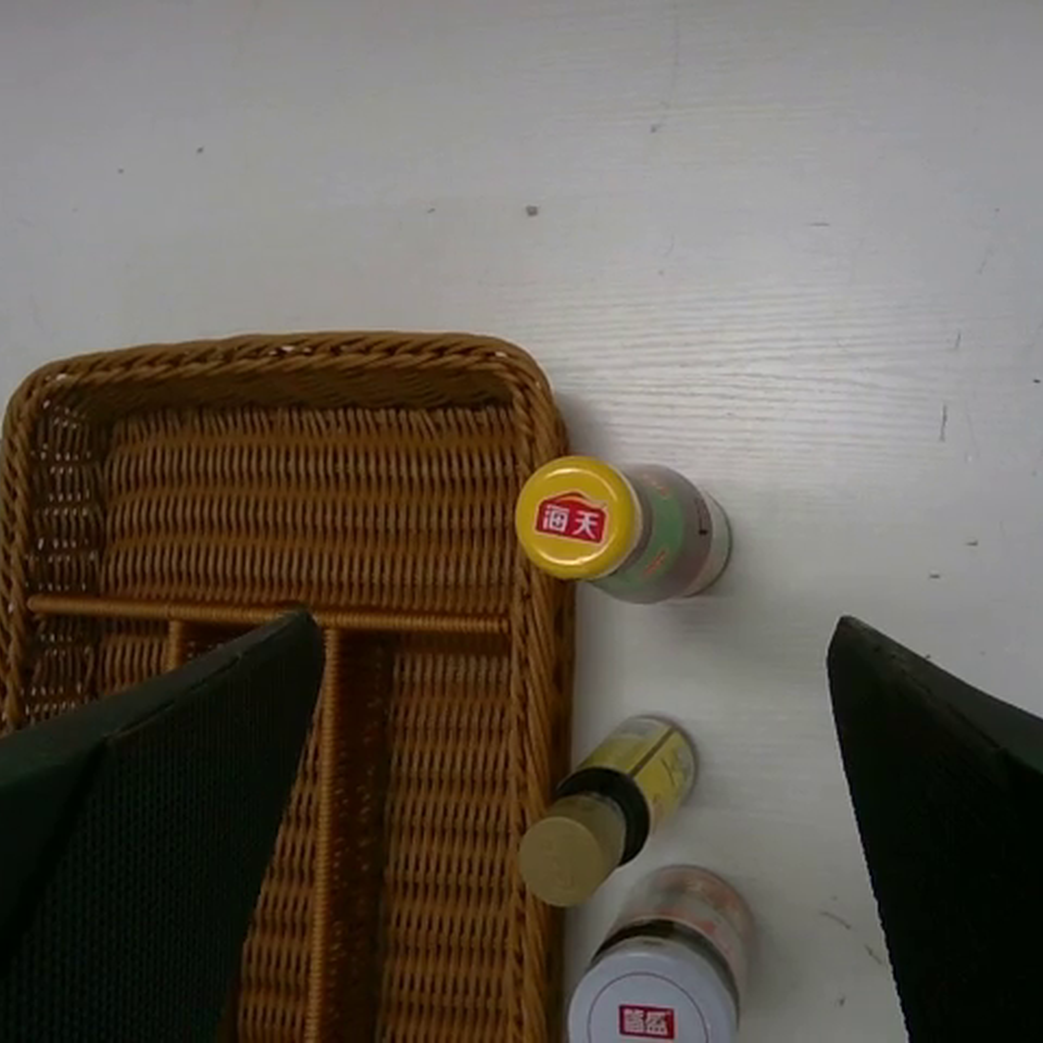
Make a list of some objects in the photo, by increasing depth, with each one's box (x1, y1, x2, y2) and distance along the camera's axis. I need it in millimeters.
1. small bottle with gold cap: [515, 456, 730, 604]; 232 mm
2. small bottle with gold cap: [519, 717, 698, 906]; 269 mm
3. jar with white lid: [569, 867, 754, 1043]; 304 mm

